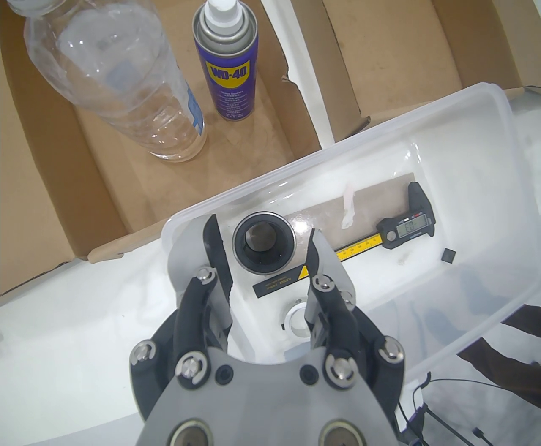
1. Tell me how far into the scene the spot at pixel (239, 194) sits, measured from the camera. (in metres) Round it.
0.13 m
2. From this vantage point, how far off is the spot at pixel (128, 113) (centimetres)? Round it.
11 cm
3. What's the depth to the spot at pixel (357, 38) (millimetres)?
227 mm
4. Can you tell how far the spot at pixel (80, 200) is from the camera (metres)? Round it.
0.17 m
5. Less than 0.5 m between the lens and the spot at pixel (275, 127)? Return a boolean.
True
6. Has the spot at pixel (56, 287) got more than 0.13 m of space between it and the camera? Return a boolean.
True
